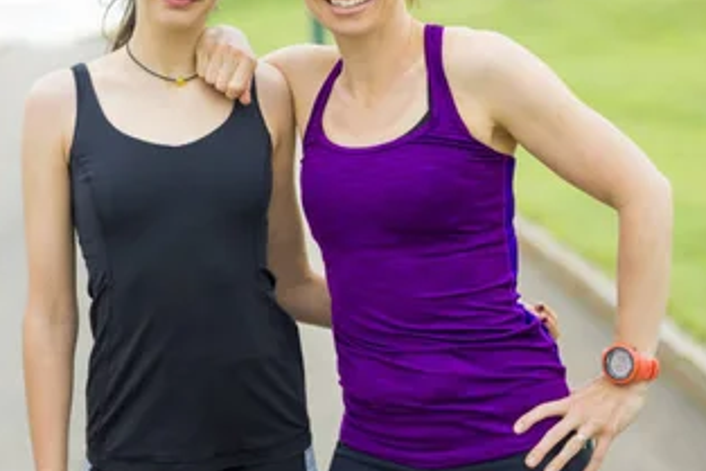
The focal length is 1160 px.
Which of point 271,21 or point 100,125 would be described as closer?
point 100,125

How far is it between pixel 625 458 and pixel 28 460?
9.14 feet

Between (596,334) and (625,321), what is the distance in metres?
4.97

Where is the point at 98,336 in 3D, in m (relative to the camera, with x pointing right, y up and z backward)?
(-0.55, -0.22, -2.46)

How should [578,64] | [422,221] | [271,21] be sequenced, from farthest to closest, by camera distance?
[271,21] → [578,64] → [422,221]

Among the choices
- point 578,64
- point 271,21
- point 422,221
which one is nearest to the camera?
point 422,221

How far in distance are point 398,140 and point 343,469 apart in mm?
695

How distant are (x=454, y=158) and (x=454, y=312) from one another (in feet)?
1.01

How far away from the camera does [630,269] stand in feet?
7.91

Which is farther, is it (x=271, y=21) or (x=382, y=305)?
(x=271, y=21)

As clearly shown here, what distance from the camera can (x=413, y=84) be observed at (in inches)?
95.0

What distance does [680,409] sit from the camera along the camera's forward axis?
6.15 metres

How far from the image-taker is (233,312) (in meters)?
2.39

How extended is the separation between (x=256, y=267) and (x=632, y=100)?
53.7 feet

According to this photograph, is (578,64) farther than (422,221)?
Yes

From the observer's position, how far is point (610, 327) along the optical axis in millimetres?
7449

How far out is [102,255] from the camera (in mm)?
2376

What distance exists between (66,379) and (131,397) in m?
0.19

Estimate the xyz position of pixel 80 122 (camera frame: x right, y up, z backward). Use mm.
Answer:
(-575, 237, -2390)

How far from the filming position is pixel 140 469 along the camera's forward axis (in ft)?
7.75

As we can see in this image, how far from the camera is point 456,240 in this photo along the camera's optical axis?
2.35m

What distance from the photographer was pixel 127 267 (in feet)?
7.71

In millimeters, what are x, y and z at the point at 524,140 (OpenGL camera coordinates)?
(345, 192, -2367)
